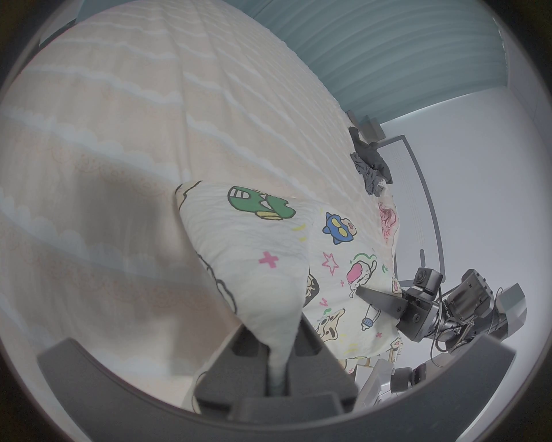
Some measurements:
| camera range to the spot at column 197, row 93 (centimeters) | 14 |
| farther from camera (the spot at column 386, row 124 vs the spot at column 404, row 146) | spot at column 386, row 124 |
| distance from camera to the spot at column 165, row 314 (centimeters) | 8 |
